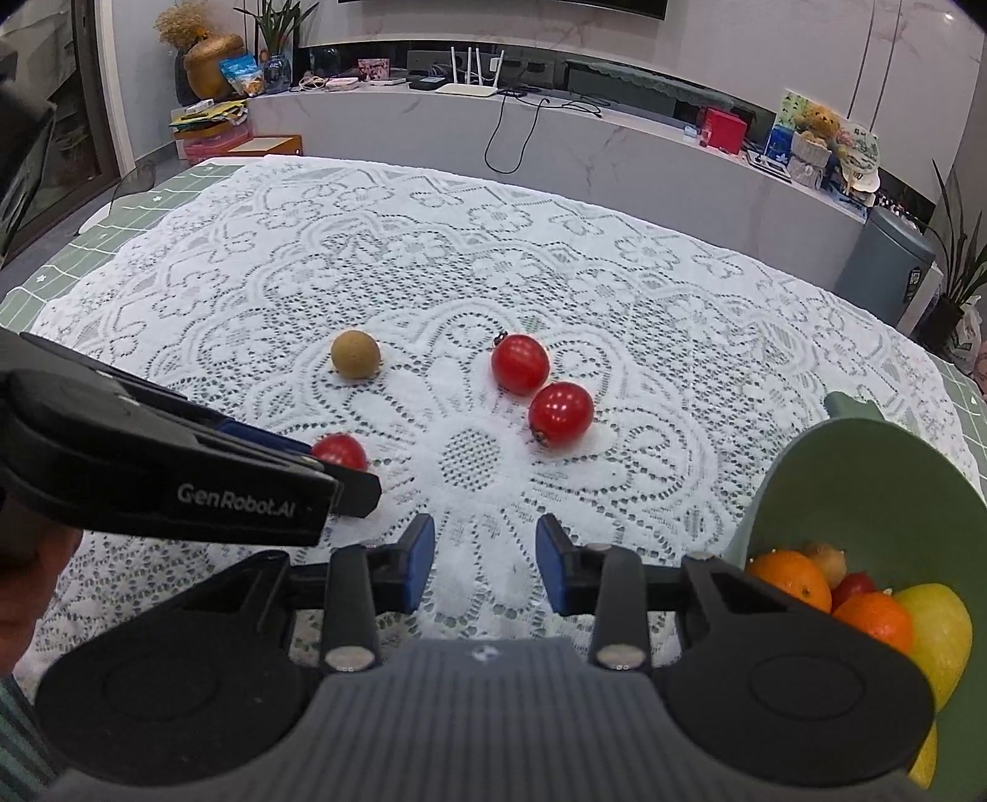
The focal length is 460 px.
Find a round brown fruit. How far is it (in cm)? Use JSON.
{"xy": [355, 349], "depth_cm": 24.3}
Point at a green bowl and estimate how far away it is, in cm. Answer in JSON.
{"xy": [858, 485], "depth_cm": 16.1}
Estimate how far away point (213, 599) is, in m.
0.070
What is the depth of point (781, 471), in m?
0.134
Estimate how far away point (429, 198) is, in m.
0.424
